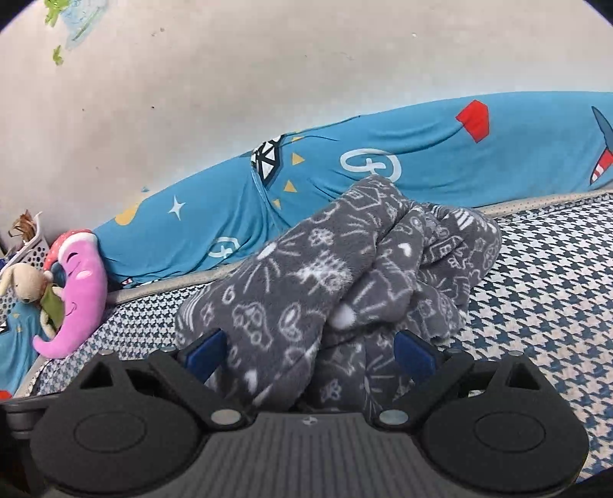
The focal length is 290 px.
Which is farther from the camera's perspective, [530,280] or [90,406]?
[530,280]

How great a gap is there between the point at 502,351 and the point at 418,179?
25.8 centimetres

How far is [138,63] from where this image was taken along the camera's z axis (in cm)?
39.0

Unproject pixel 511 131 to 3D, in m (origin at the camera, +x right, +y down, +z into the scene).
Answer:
(0.293, -0.195, 0.303)

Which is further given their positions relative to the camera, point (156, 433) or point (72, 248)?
point (72, 248)

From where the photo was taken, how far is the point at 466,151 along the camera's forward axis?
33.5 cm

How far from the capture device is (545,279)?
0.761 ft

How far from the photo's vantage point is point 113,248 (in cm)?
57.3

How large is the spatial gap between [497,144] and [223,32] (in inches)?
19.00

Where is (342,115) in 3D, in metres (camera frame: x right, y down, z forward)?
(0.055, -0.251, 0.431)

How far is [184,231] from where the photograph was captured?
19.75 inches

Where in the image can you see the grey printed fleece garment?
(337,291)

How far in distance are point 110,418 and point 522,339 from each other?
0.941ft

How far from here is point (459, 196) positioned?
0.360 m

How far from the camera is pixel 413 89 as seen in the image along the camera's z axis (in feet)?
1.245

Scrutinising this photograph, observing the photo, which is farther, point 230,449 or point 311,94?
point 311,94

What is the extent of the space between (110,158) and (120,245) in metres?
0.220

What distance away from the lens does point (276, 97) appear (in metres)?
0.428
